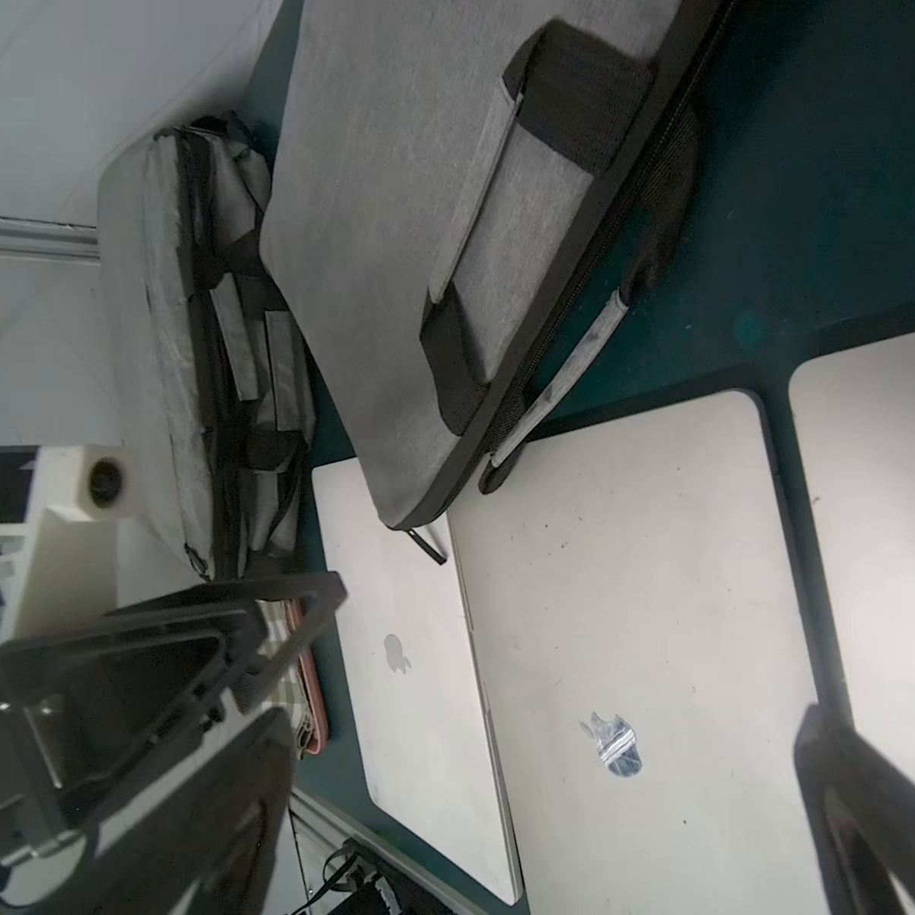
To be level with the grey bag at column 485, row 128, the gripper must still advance 21.2 cm.
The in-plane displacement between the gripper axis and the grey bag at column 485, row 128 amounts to 2.5 cm left and 10.5 cm up.
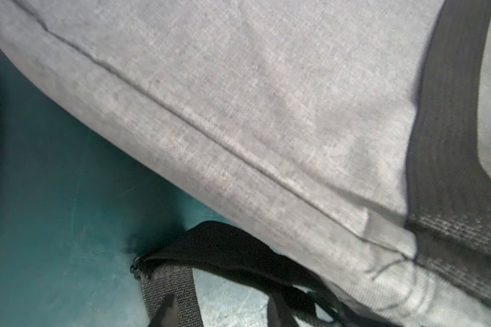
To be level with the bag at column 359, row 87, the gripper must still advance 4.8 cm.
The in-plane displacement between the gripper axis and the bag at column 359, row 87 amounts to 5.6 cm right and 6.6 cm up.
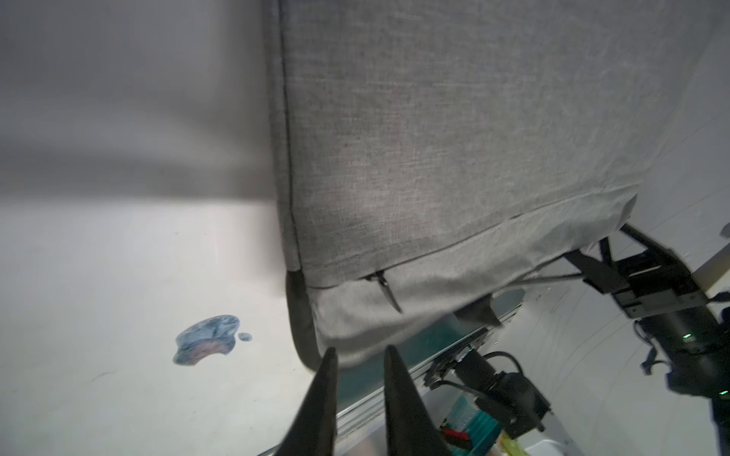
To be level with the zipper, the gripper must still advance 4.6 cm.
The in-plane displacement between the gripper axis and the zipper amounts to 0.9 cm right and 0.4 cm up.
